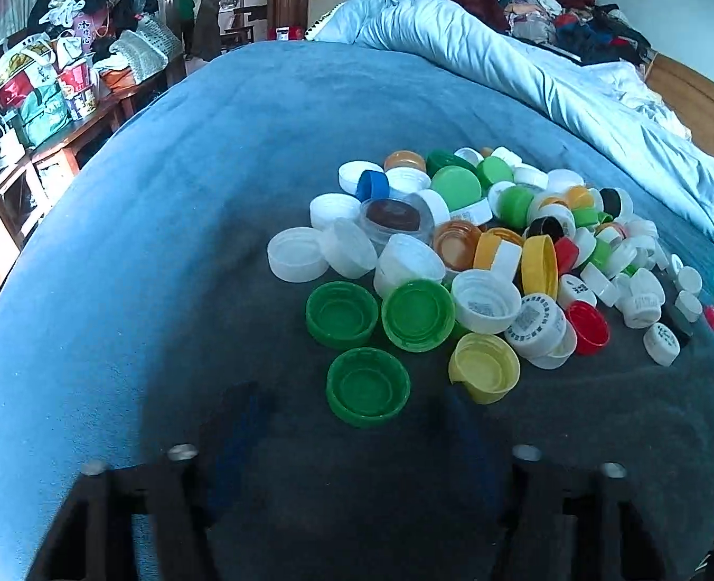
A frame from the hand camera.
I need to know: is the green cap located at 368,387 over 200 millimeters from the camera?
no

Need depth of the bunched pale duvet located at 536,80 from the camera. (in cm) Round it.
It's about 53 centimeters away.

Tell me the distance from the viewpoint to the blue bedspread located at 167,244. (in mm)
About 169 millimeters.

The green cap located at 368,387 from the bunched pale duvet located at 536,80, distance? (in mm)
I get 767 millimeters.

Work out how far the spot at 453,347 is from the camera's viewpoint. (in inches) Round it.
I'd say 5 inches.

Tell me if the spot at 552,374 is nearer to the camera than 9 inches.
yes

